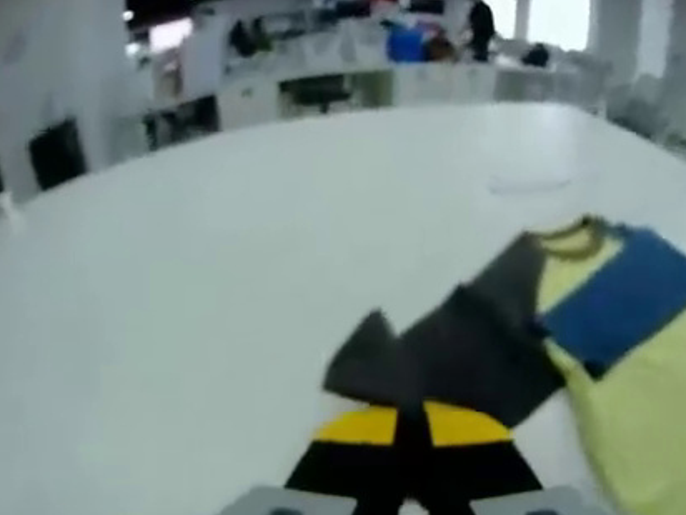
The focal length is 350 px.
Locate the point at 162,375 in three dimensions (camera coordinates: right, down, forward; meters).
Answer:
(-0.180, 0.112, 0.300)

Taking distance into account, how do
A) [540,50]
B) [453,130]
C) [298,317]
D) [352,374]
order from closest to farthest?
[352,374] → [298,317] → [453,130] → [540,50]

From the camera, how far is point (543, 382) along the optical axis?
24.7 centimetres

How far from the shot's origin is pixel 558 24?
157.47 inches

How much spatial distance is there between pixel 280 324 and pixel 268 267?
0.316ft

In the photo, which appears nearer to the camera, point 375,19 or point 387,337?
point 387,337

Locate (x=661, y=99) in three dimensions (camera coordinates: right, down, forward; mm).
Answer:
(3284, -1742, 2326)

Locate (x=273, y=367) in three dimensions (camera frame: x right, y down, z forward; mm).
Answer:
(-64, 96, 302)

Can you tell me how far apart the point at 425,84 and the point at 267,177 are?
1985mm

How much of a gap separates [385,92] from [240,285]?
93.85 inches

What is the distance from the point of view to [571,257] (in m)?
0.365

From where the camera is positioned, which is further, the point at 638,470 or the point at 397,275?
the point at 397,275

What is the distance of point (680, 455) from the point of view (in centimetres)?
14.9

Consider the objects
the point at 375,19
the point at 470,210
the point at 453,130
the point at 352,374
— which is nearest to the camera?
the point at 352,374

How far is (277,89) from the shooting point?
6.841 ft

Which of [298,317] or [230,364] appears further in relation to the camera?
[298,317]

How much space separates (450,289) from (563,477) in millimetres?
221

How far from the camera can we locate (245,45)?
5202 mm

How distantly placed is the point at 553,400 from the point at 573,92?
2.650 metres

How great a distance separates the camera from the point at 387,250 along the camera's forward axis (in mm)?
423

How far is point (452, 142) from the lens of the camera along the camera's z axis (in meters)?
0.719

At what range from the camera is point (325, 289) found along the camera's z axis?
378 mm

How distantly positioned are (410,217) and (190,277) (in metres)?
0.303
